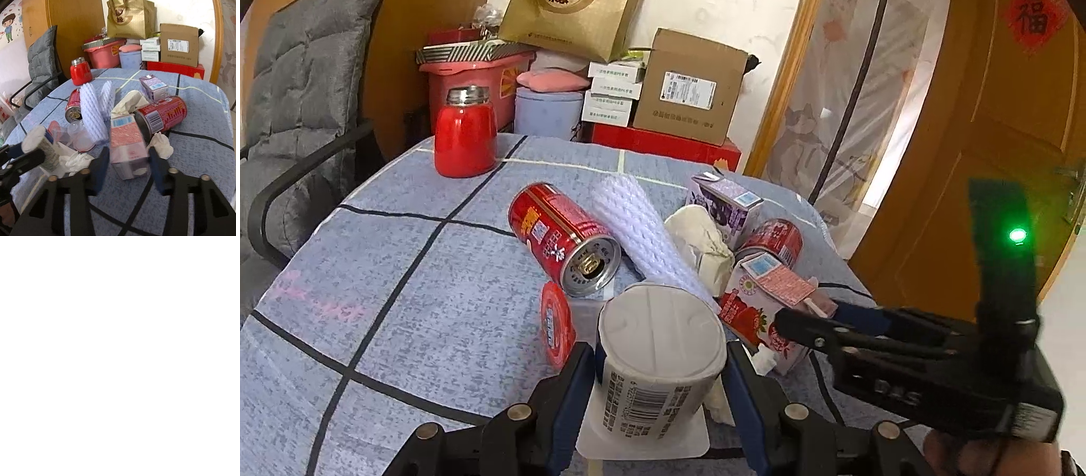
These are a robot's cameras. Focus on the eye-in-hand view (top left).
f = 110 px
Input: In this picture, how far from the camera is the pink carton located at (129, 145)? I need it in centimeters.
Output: 11 cm
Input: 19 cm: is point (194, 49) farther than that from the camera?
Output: yes
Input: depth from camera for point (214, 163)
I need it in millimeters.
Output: 107 mm
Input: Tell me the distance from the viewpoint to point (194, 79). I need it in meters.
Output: 0.30 m
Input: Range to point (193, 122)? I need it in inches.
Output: 7 in
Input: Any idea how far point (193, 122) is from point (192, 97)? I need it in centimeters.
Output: 9 cm
